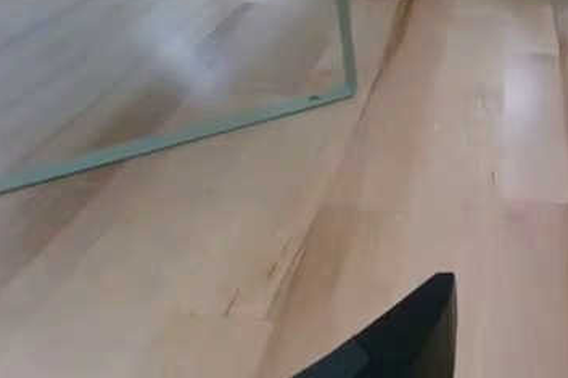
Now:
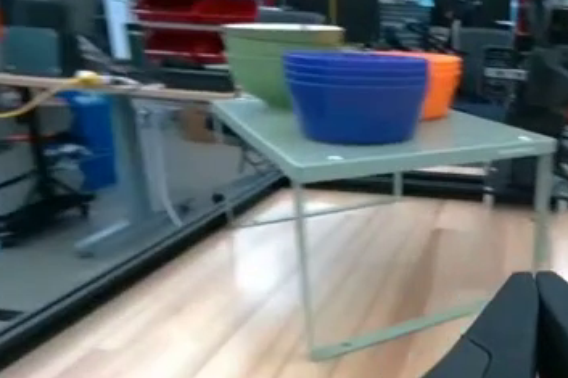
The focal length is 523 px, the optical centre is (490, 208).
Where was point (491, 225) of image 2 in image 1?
[331, 1]
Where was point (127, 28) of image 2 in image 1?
out of view
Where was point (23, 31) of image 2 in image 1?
out of view
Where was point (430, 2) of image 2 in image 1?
out of view
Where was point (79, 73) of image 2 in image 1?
out of view
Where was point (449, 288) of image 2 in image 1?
[219, 92]
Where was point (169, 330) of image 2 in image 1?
out of view
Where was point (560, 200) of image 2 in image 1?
out of view
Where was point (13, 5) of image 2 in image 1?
out of view
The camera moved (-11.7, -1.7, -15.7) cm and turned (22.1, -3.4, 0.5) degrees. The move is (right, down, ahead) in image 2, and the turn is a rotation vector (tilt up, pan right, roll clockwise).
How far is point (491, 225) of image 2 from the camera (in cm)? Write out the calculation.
Match in image 1: (331, 1)
Lens distortion: small
Without the rotation = (331, 1) rotated by (-22.1, 3.4, -0.5) degrees = (374, 215)
Shift in x = 374 - 491 = -117 px
Pixels from centre = 374 - 490 = -116 px
Depth = (focal length * move right - pixels from centre * move ahead) / shift = (523 * (-11.7) - (-116) * (-15.7)) / (-117) = (-6119.1 - 1821.2) / (-117) = -7940.3 / (-117) = 67.9 cm
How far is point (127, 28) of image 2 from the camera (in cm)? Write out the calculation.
Match in image 1: out of view, so can't triangulate
Depth ~ 416.3 cm
